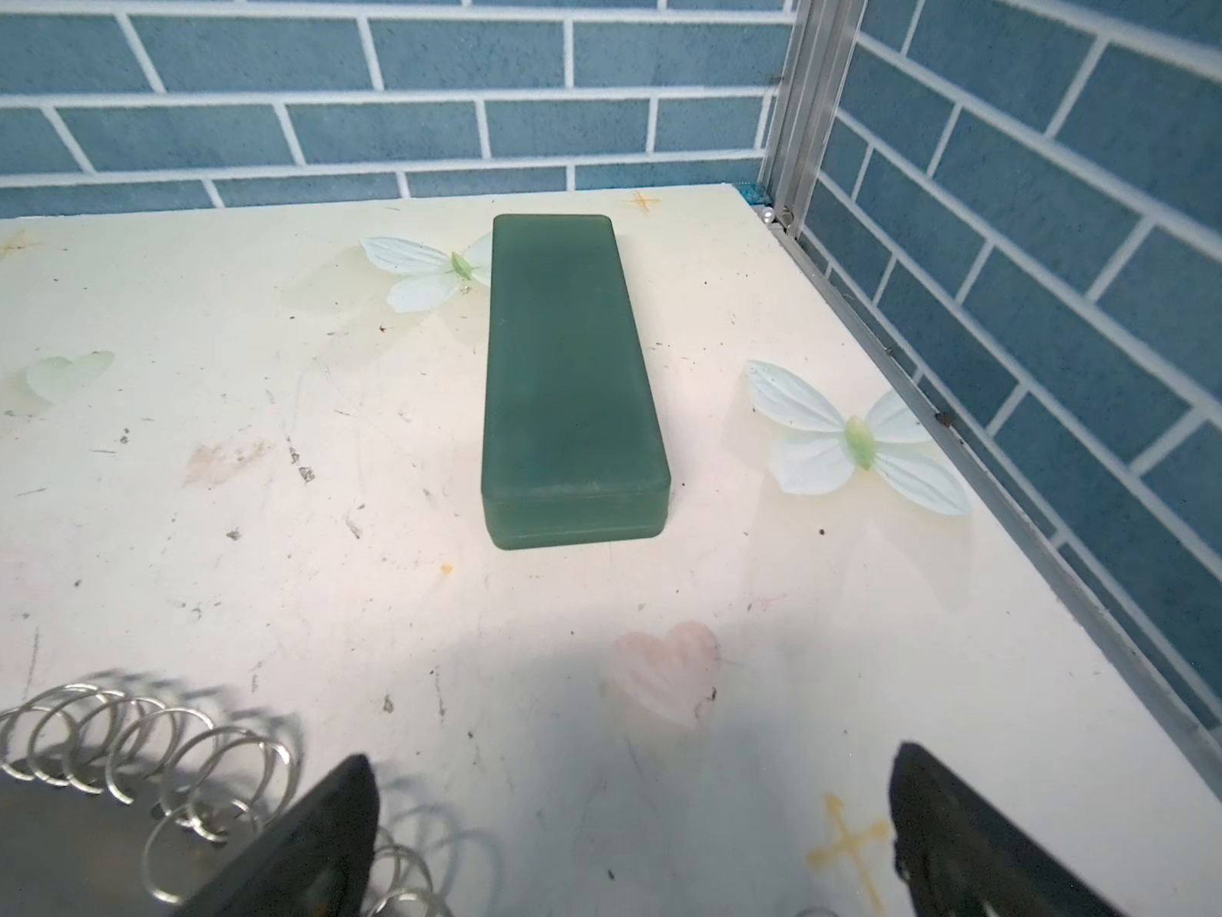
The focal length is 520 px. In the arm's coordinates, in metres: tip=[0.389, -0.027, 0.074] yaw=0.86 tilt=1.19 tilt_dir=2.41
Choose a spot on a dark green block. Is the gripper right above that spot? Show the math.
Dark green block: pixel (575, 469)
Where the gripper would land: (612, 838)
Error right in the image ~ -0.014 m
Error up in the image ~ 0.100 m
Image right, in the arm's axes = (cos(yaw), sin(yaw)) = (cos(0.86), sin(0.86)) = (0.652, 0.758)
Image up, in the arm's axes = (-sin(yaw), cos(yaw)) = (-0.758, 0.652)
Move = error right * image right + error up * image up = -0.014 * (0.652, 0.758) + 0.100 * (-0.758, 0.652) = (-0.085, 0.055) m
New position = tip + move = (0.389, -0.027) + (-0.085, 0.055) = (0.304, 0.028) m
Length of the move = sqrt((-0.085)**2 + 0.055**2) = 0.101 m
Lined up (within 0.02 m)? 0.101 >= 0.02, so no
